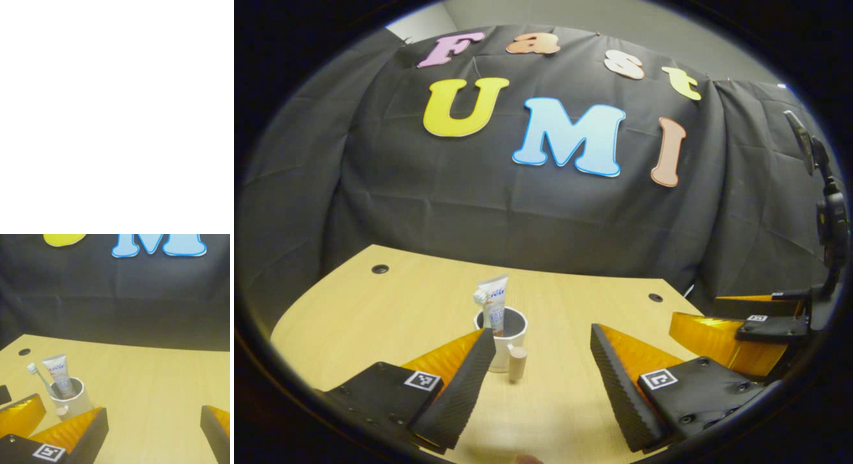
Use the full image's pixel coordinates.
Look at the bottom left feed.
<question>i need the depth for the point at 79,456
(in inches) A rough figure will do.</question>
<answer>I'd say 3 inches.</answer>
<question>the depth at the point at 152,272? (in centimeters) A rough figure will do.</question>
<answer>Estimated at 57 centimeters.</answer>
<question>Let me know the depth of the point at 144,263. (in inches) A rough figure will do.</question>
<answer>22 inches or so.</answer>
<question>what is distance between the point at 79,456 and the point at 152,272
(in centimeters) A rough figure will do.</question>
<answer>Roughly 63 centimeters in a straight line.</answer>
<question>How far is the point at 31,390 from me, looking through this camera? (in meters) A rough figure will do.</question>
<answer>It's 0.47 meters away.</answer>
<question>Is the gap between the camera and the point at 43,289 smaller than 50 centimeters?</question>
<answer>No.</answer>
